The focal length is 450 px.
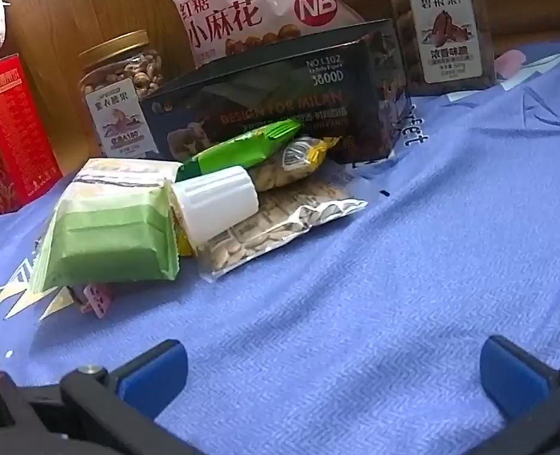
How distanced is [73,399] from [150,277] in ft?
0.51

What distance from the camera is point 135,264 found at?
22.7 cm

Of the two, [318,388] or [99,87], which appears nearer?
[318,388]

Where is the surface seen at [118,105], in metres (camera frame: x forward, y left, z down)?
(0.474, 0.186, -0.139)

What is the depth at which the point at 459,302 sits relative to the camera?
16.3cm

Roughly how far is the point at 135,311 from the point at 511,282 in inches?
7.36

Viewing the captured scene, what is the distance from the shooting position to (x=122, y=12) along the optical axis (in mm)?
512

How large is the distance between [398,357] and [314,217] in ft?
0.35

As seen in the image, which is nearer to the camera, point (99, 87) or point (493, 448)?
point (493, 448)

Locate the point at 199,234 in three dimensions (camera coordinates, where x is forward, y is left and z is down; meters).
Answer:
(0.235, 0.043, 0.003)

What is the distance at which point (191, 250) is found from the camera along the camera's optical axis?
0.25 metres

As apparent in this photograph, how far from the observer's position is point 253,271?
228mm

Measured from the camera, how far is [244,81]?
317 mm

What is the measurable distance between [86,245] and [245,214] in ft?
0.29

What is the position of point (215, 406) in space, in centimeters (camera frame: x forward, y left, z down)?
(16.0, 2.6, 6.8)

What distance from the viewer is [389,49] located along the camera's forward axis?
13.10 inches

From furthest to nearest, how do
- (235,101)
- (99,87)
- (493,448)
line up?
(99,87) → (235,101) → (493,448)

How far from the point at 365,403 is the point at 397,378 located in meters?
0.01

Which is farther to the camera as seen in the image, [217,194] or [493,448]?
[217,194]

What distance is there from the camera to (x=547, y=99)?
0.957 ft

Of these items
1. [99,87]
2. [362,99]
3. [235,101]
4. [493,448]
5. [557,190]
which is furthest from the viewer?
[99,87]

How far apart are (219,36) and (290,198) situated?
27.4 centimetres

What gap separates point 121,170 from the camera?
0.969ft
